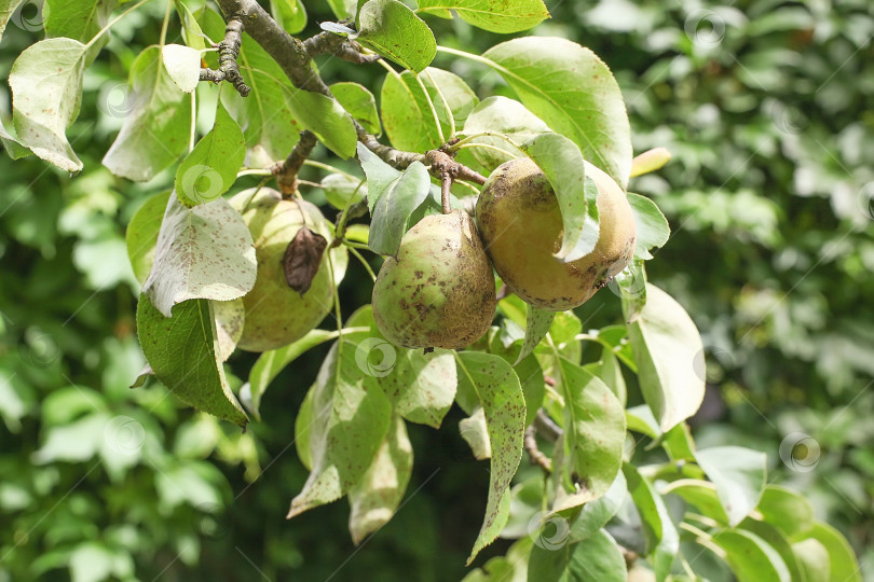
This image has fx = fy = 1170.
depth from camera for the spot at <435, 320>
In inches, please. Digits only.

17.5

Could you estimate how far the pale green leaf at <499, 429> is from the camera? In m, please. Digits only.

0.488

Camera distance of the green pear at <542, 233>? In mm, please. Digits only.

453

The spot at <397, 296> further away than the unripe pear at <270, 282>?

nope

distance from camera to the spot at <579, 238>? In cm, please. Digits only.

41.9

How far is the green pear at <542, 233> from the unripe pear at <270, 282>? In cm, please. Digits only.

14.6

